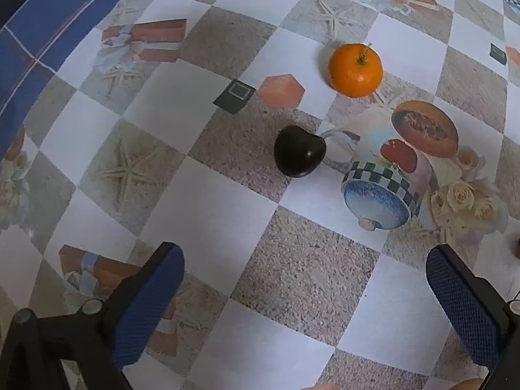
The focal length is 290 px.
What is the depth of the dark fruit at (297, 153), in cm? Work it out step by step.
True size ≈ 2.7 cm
Edges: (274, 142), (319, 163)
Size in the image = √((319 − 274)² + (163 − 142)²) = 50 px
Depth = focal length × true size ÷ size in the image = 290 × 2.7 ÷ 50 = 15.7 cm
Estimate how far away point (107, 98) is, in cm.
18.9
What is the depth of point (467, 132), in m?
0.193
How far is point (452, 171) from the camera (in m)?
0.182
